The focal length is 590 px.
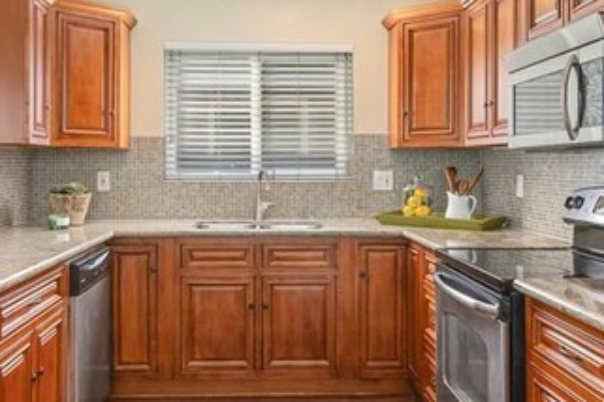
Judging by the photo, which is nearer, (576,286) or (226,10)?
(576,286)

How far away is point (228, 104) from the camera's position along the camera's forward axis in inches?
148

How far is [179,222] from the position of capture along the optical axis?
142 inches

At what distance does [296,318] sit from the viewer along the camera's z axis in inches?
128

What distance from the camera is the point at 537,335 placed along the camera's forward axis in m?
1.82

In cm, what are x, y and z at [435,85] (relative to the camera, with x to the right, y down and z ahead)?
(76, -67, 337)

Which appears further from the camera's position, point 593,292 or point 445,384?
point 445,384

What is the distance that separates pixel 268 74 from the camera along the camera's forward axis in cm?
377

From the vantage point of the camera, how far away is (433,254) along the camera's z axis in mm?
2811

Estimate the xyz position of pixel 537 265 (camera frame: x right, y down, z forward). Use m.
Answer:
(0.84, 0.23, 2.18)

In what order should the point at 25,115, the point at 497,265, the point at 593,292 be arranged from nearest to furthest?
the point at 593,292, the point at 497,265, the point at 25,115

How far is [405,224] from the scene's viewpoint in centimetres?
337

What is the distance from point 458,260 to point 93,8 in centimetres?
243

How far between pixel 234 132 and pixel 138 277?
113 centimetres

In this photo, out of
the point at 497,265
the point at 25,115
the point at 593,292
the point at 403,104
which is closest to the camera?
the point at 593,292

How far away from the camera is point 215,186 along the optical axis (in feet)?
12.4

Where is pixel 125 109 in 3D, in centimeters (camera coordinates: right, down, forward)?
(-109, -57, 357)

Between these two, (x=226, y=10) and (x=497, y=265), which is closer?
(x=497, y=265)

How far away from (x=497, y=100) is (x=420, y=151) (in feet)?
3.34

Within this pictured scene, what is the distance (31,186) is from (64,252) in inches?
57.8

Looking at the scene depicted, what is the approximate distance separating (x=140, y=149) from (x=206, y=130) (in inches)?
17.1

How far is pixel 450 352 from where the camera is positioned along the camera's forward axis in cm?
238

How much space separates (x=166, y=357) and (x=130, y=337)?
0.22m
